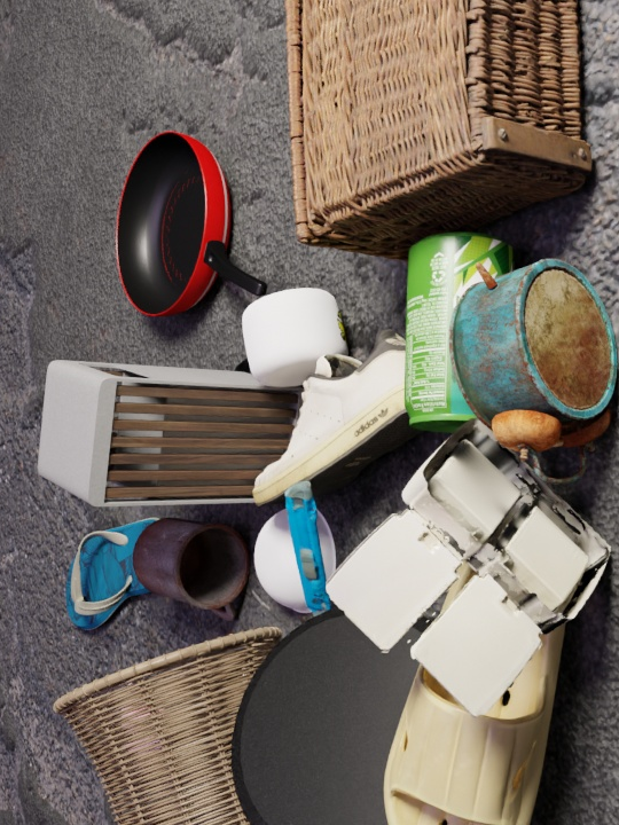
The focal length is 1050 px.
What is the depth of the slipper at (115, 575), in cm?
133.5
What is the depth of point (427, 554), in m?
0.69
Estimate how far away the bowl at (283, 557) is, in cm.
103.7
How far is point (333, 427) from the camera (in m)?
0.90
